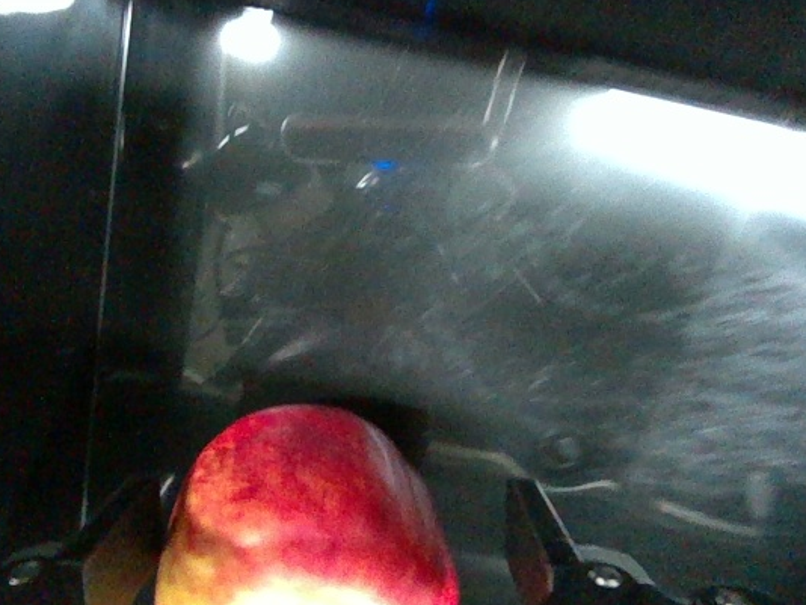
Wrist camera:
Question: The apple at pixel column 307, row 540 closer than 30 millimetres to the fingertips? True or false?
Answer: false

